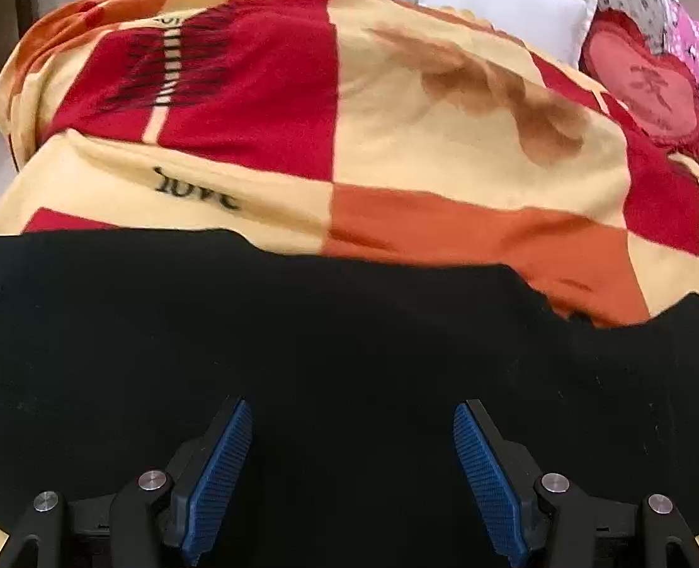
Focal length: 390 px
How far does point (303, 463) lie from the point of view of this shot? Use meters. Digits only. 0.120
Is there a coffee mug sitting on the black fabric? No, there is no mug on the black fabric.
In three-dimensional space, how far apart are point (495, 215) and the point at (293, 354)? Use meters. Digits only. 0.165
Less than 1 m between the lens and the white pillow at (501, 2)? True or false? True.
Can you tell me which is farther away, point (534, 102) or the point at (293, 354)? point (534, 102)
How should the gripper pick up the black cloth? Pinch a fold or edge and lift gently.
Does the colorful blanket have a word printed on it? Yes, it does.
